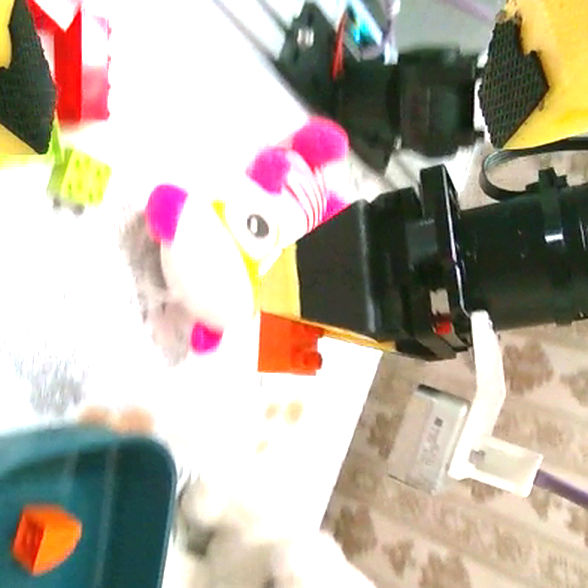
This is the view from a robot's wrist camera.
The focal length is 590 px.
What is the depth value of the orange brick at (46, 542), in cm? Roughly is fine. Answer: It's about 40 centimeters away.
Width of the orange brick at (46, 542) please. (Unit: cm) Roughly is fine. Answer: Best guess: 4 centimeters.
